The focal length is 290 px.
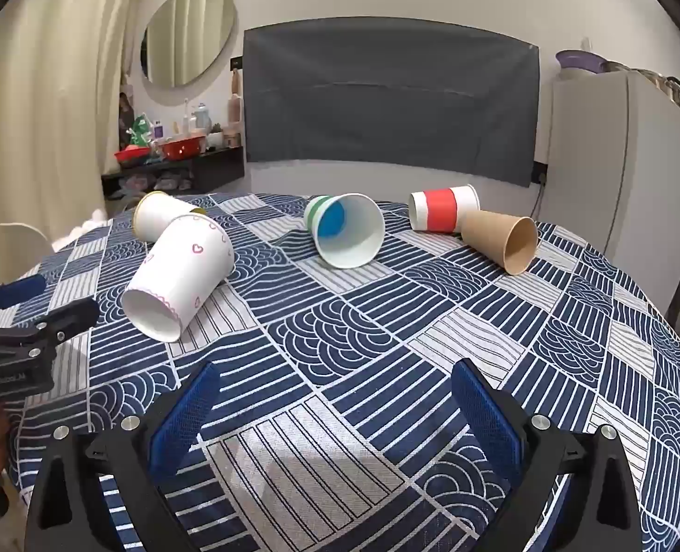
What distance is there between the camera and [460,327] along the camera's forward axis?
21.3cm

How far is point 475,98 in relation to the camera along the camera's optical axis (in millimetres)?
813

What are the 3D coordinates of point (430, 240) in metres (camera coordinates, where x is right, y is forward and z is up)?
(0.120, 0.367, 0.047)

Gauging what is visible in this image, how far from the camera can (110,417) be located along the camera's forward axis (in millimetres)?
118

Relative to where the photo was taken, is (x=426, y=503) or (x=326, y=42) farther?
(x=326, y=42)

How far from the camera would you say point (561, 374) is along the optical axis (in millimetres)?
161

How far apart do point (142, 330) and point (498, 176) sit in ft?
3.755

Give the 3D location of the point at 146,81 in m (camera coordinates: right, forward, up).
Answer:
(-0.957, 0.941, 0.997)

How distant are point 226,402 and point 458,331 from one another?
174 millimetres

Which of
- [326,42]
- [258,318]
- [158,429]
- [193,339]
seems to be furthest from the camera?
[326,42]

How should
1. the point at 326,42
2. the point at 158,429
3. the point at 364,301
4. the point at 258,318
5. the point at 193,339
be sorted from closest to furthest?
the point at 158,429, the point at 193,339, the point at 258,318, the point at 364,301, the point at 326,42

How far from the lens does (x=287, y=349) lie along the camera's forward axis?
0.621 feet

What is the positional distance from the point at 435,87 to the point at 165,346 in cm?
108.7

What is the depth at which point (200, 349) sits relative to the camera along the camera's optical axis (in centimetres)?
18.2

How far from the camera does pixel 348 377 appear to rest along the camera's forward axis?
0.557ft

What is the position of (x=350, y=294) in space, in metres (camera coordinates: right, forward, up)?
(0.010, 0.251, -0.016)

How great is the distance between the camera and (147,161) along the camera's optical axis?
915 mm

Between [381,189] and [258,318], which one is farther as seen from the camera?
[381,189]

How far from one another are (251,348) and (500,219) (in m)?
0.290

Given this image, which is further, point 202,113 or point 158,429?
point 202,113

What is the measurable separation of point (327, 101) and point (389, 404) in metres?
1.066

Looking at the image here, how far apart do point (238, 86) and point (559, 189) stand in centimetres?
130.1

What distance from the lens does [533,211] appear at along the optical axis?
943mm
